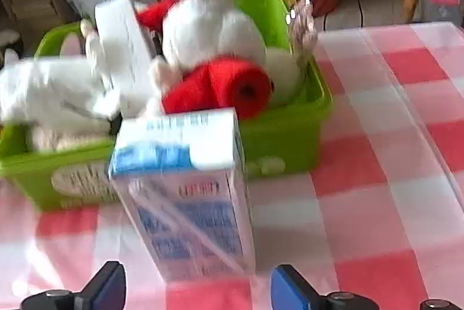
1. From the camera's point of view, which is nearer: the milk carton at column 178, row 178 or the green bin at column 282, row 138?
milk carton
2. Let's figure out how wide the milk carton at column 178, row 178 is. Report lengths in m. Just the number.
0.063
